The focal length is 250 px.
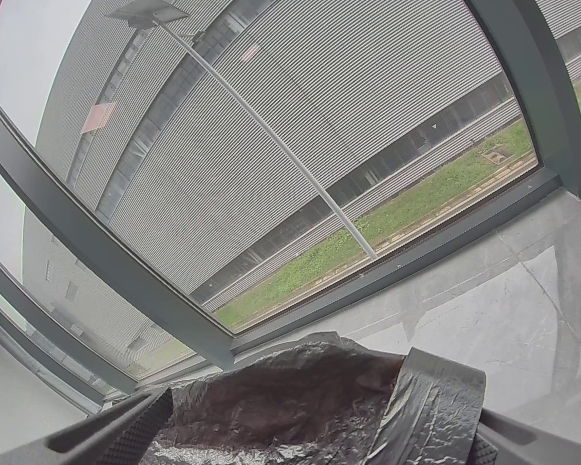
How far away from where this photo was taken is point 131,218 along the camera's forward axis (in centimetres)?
88.7

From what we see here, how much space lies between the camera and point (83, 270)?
109.4 centimetres

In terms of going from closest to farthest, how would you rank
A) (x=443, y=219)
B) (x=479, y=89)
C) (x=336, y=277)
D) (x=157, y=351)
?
(x=479, y=89), (x=443, y=219), (x=336, y=277), (x=157, y=351)

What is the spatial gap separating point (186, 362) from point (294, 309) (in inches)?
32.25

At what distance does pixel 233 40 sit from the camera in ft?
1.859

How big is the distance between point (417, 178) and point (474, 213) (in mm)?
221

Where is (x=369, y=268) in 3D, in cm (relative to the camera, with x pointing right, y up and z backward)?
(27.3, -12.0, -84.2)

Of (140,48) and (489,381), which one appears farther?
(140,48)

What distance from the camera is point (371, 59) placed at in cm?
55.1

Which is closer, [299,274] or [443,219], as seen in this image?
[443,219]

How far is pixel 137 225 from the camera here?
898 millimetres

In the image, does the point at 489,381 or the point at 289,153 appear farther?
the point at 289,153

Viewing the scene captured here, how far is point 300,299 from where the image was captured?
0.951m

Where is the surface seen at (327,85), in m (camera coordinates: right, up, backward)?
(0.093, 0.375, -0.599)

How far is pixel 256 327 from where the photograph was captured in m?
1.079

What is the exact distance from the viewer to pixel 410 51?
0.523 meters

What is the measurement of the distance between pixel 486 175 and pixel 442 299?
38.9 cm

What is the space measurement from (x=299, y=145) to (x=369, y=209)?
0.277 metres

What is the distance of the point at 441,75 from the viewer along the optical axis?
53.5cm

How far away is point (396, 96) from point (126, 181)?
897mm

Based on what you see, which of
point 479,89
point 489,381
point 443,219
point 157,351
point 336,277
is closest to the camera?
point 489,381

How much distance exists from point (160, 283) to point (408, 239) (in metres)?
0.984

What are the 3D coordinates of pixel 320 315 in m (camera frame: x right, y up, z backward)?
(0.113, -0.309, -0.914)
